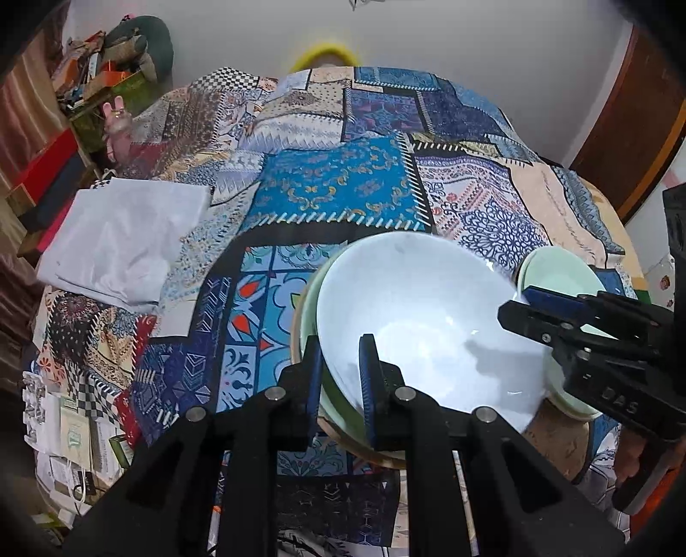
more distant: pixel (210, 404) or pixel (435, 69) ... Pixel (435, 69)
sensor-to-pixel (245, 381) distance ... 0.17 metres
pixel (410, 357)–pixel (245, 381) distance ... 0.12 metres
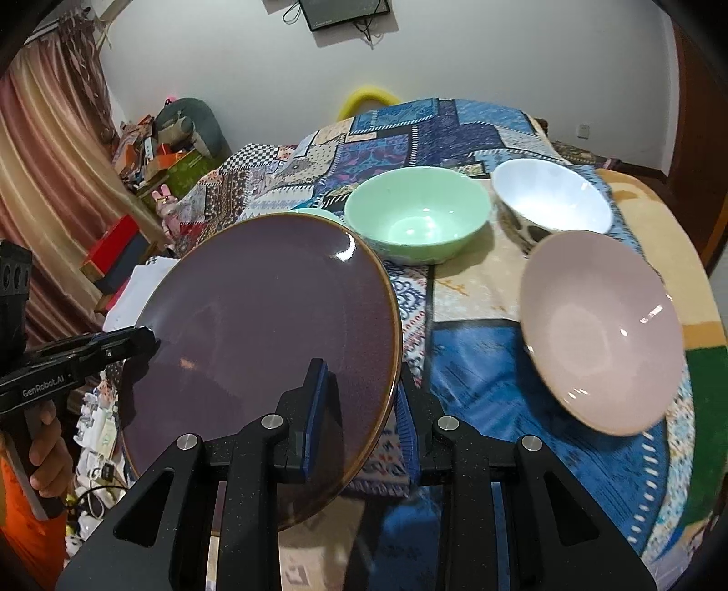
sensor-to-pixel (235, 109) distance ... 1.27 metres
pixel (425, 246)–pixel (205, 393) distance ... 0.19 metres
